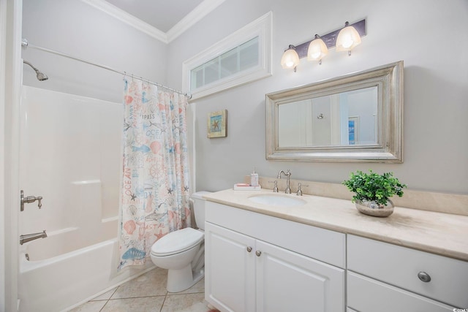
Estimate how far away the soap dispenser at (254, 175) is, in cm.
152.2
